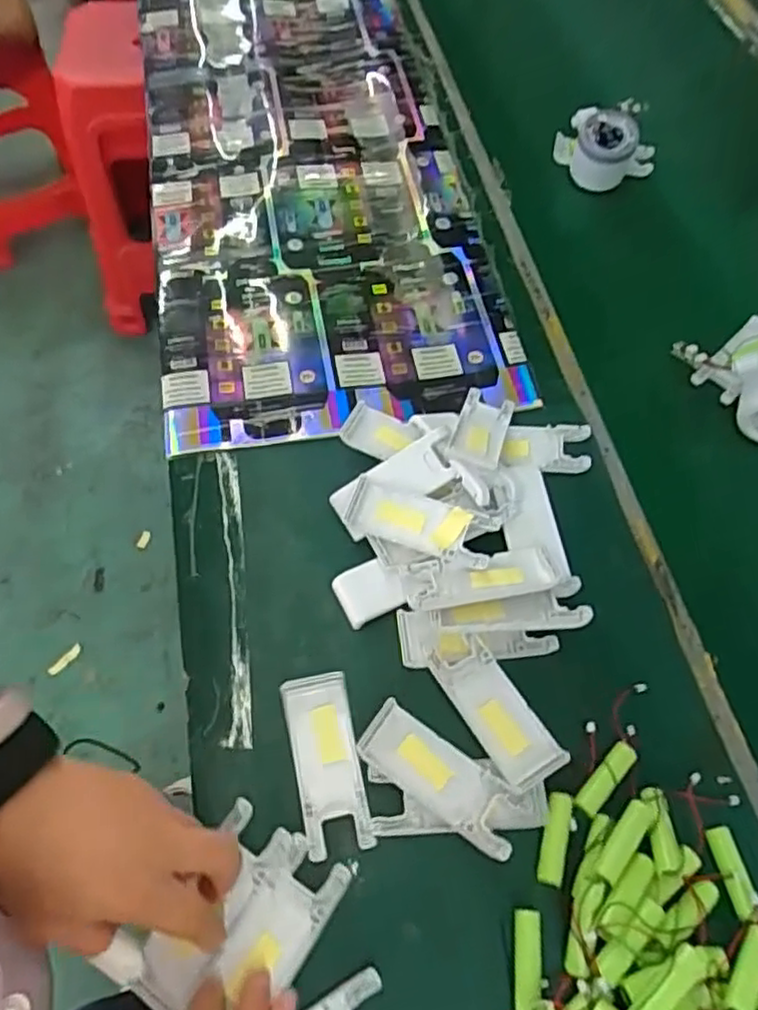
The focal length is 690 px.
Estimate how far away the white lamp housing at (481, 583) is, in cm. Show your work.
Endpoints: (402, 589), (549, 563)
Physical span ≈ 10.3 cm
Apparent span = √((549 − 402)² + (589 − 563)²) = 149 px
Depth = focal length × physical span ÷ apparent span = 690 × 10.3 ÷ 149 = 47.7 cm
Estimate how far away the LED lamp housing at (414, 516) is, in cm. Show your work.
Endpoints: (355, 484), (495, 530)
Physical span ≈ 10.5 cm
Apparent span = √((495 − 355)² + (530 − 484)²) = 147 px
Depth = focal length × physical span ÷ apparent span = 690 × 10.5 ÷ 147 = 49.3 cm
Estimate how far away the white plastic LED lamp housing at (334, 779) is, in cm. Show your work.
Endpoints: (287, 681), (324, 861)
Physical span ≈ 11.5 cm
Apparent span = √((324 − 287)² + (861 − 681)²) = 184 px
Depth = focal length × physical span ÷ apparent span = 690 × 11.5 ÷ 184 = 43.1 cm
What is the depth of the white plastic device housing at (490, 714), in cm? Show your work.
Endpoints: (437, 647), (542, 782)
Physical span ≈ 10.9 cm
Apparent span = √((542 − 437)² + (782 − 647)²) = 171 px
Depth = focal length × physical span ÷ apparent span = 690 × 10.9 ÷ 171 = 44.0 cm
